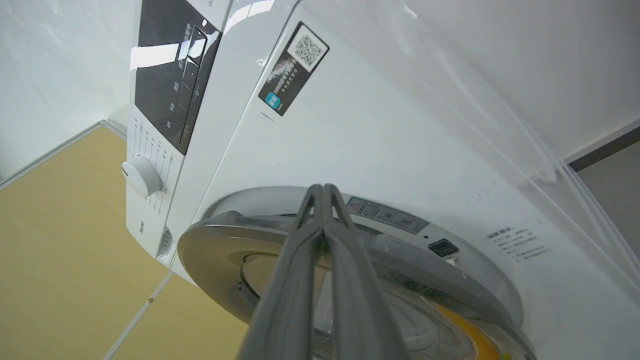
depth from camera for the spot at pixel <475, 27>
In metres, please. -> 0.523
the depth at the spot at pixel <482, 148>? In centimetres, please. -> 17.0
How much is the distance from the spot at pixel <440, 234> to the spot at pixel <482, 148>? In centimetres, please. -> 11.2
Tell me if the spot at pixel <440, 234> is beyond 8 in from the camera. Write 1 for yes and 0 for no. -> 1
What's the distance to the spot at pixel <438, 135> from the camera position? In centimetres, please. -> 16.7
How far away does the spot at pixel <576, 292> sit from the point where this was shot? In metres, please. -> 0.223
